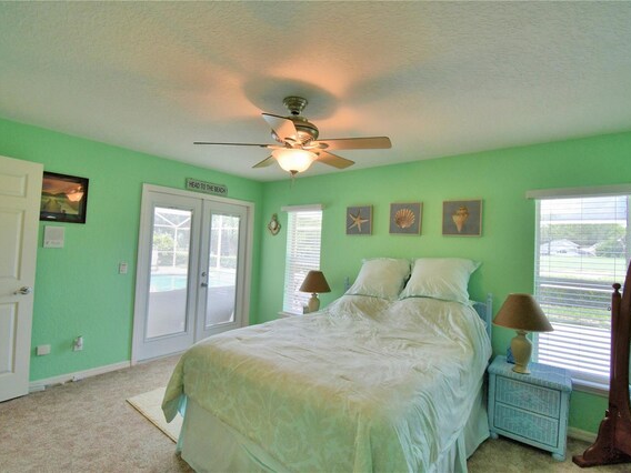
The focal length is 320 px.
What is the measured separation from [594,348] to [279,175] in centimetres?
386

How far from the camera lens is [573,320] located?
8.54ft

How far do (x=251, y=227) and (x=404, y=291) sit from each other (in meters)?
2.69

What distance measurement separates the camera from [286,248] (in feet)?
15.4

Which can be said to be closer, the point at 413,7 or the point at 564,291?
the point at 413,7

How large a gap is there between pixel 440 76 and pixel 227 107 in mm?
1458

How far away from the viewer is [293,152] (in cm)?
205

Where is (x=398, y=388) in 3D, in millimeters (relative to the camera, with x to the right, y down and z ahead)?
(399, 730, 1526)

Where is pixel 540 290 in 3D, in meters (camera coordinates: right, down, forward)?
(1.97, 0.47, 2.77)

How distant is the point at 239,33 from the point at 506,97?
5.48 ft

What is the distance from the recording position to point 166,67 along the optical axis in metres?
1.84

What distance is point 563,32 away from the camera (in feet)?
4.67

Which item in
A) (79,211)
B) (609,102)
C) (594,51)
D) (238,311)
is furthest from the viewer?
(238,311)

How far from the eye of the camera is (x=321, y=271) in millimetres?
4148

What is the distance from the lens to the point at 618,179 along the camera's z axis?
2478 mm

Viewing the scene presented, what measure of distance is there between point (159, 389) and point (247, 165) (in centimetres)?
263

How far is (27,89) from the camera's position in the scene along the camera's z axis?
86.9 inches

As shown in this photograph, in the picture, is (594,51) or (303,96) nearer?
(594,51)

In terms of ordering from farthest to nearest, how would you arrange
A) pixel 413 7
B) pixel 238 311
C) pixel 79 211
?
pixel 238 311, pixel 79 211, pixel 413 7

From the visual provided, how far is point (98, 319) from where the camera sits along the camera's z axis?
335 centimetres

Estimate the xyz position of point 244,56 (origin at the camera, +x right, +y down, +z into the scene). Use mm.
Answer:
(-374, -959, 1690)

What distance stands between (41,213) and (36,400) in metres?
1.64

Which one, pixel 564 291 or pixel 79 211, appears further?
pixel 79 211
